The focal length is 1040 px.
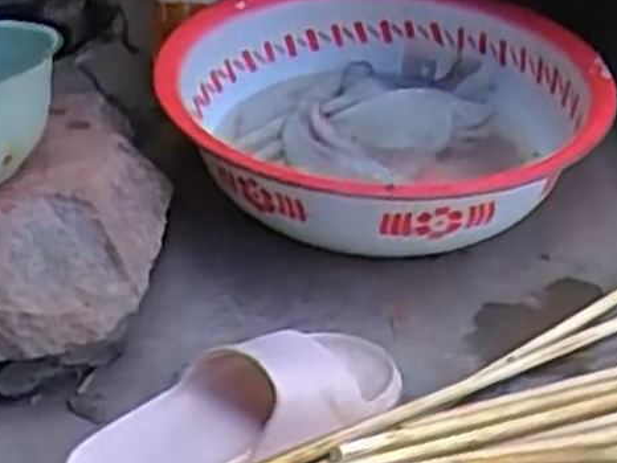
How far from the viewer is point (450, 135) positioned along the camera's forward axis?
3.497 feet

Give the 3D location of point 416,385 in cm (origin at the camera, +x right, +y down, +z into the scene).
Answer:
(8.2, 11.7, 78.4)

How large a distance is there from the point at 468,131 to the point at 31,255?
1.575 ft

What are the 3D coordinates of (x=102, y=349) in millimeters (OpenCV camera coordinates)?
(-149, 86, 755)

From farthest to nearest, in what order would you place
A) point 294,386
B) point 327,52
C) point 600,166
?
point 327,52, point 600,166, point 294,386

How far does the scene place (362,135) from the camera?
3.431 feet

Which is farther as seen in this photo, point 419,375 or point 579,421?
point 419,375

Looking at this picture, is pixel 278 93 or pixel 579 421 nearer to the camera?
pixel 579 421

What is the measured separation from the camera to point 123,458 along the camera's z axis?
2.204ft

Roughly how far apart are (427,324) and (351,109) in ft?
0.918

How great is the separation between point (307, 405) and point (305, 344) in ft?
0.224

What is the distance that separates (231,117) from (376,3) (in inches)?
7.96

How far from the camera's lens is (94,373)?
773 mm

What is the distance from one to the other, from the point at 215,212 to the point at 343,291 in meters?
0.146

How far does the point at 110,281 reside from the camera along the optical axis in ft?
2.434

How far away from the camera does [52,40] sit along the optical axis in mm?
779

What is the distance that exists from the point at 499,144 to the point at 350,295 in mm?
275

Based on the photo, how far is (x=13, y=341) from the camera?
28.04 inches

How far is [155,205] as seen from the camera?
85.3 centimetres

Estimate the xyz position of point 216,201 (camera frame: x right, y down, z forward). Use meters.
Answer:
(-0.082, -0.026, 0.928)

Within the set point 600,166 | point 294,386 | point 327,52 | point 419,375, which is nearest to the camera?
point 294,386

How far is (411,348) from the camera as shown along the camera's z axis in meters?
0.815
